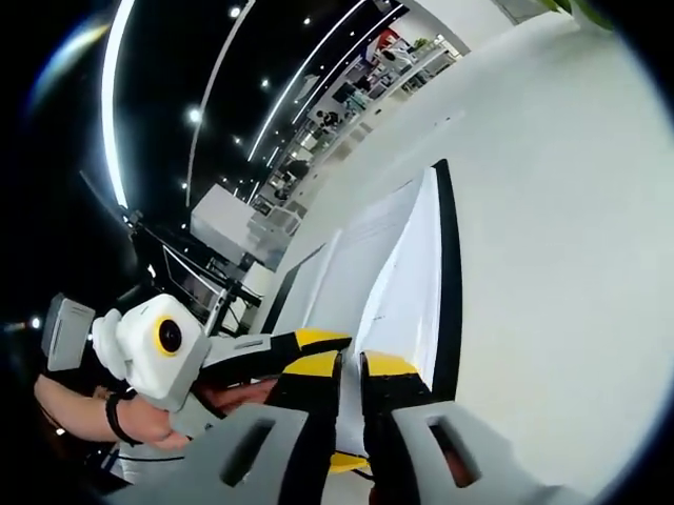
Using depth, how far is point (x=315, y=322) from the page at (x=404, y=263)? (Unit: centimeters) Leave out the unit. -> 13.5
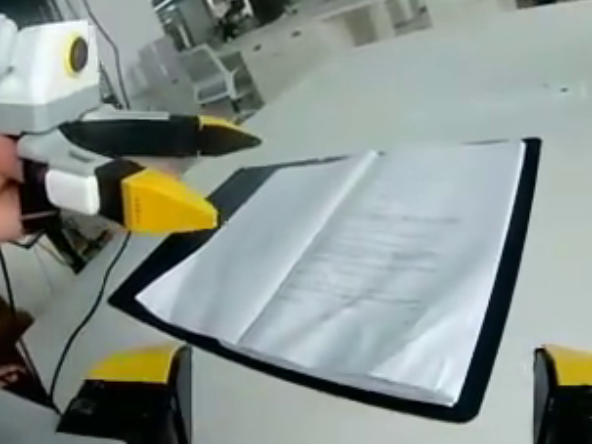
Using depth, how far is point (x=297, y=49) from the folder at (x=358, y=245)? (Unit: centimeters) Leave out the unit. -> 258.8
